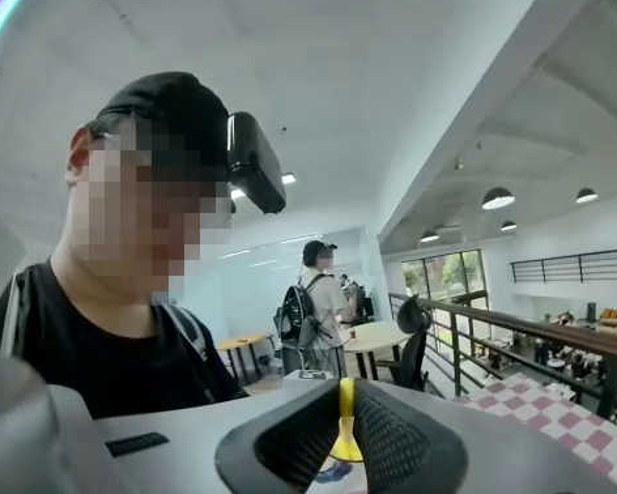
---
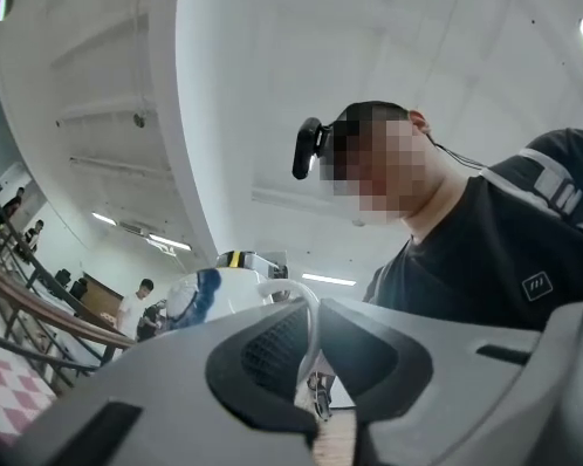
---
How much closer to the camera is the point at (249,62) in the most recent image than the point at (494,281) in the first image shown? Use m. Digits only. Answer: 3.54
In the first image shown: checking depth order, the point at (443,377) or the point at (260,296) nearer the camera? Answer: point at (443,377)
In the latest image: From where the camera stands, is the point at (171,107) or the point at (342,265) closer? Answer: point at (171,107)
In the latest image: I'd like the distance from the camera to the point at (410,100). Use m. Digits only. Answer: 1.43
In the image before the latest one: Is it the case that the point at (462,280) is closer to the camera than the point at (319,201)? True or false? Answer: False
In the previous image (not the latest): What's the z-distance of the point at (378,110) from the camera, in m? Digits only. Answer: 2.19
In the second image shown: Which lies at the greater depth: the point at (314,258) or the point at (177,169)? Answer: point at (314,258)
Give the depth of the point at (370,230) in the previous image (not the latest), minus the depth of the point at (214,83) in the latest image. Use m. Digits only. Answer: 2.45
